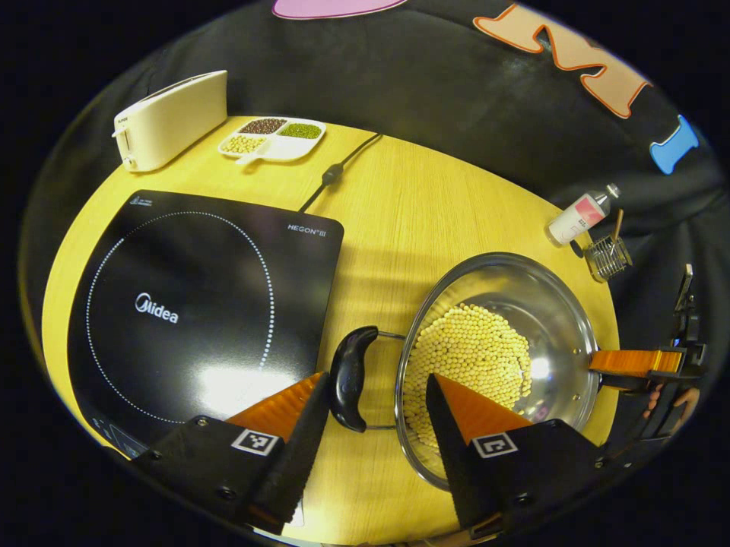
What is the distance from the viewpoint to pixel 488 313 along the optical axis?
23.8cm

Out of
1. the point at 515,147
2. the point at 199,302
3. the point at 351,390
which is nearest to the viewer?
the point at 351,390

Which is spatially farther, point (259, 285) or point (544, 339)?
point (544, 339)

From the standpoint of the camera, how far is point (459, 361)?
8.29 inches

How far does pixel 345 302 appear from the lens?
9.14 inches

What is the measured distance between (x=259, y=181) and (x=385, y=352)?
0.285 metres

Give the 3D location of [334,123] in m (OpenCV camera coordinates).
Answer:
(-0.065, -0.334, 0.390)

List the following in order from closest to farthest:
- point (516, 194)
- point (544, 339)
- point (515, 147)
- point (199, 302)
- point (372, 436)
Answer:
point (199, 302) < point (372, 436) < point (544, 339) < point (515, 147) < point (516, 194)

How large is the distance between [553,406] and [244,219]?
39.1 cm

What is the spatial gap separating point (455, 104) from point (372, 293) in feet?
1.263

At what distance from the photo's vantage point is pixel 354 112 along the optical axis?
0.357 metres

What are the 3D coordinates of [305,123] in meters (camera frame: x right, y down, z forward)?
(-0.115, -0.311, 0.355)

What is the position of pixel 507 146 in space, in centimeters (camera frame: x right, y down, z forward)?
(26.7, -28.2, 34.6)

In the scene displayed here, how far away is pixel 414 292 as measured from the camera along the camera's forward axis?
254 millimetres

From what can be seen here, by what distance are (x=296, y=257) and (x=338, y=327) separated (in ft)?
0.274

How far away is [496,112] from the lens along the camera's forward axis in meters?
0.284

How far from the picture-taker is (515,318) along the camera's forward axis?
23.6 cm

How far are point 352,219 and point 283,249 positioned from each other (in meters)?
0.122

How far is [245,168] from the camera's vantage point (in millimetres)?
293

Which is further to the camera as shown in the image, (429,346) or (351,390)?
(429,346)

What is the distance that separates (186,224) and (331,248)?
0.449ft

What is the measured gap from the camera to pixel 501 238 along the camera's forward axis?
0.331 metres
